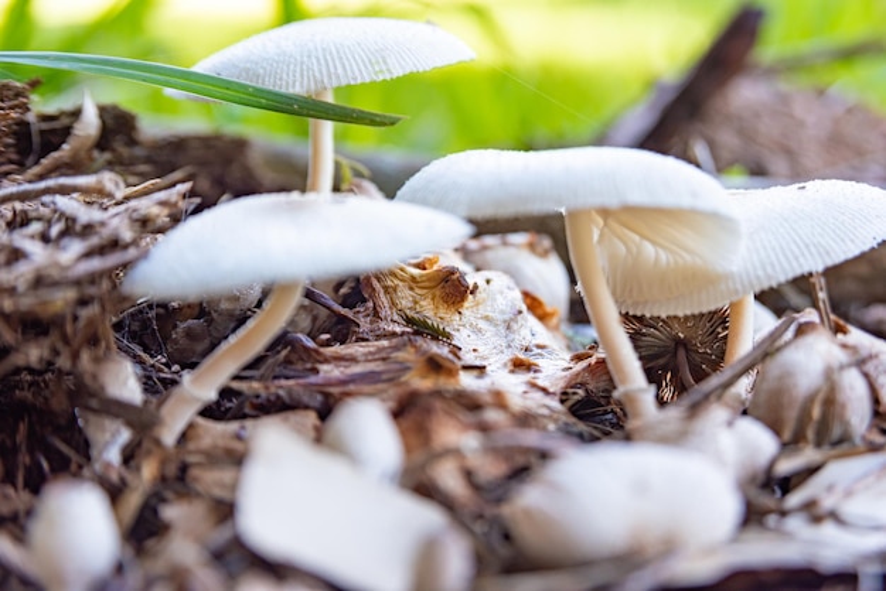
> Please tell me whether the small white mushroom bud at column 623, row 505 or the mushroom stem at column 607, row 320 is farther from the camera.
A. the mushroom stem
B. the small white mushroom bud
A.
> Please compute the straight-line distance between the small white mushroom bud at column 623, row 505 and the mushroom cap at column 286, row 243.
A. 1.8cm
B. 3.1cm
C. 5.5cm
C.
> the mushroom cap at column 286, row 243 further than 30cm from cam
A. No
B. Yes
A.
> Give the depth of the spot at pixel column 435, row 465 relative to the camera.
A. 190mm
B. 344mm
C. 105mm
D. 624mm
A.
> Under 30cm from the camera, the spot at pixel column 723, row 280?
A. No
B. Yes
B.
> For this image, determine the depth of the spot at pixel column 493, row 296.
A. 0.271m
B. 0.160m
A.
